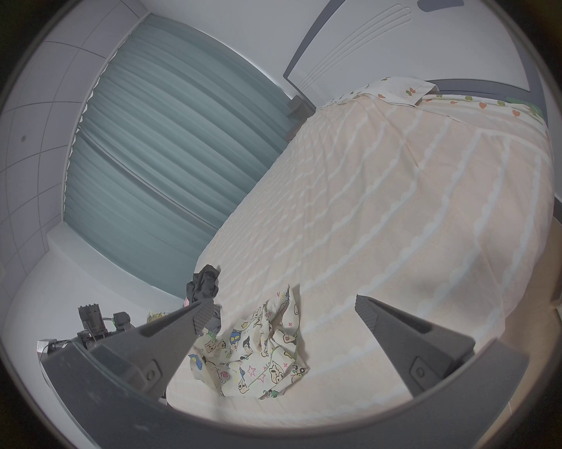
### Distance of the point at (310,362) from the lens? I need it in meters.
About 0.196 meters.

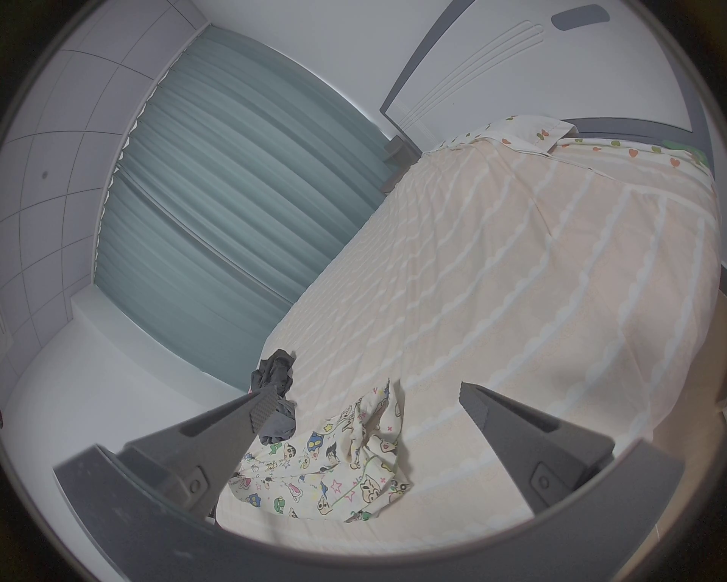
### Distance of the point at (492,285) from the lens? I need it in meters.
About 0.288 meters.

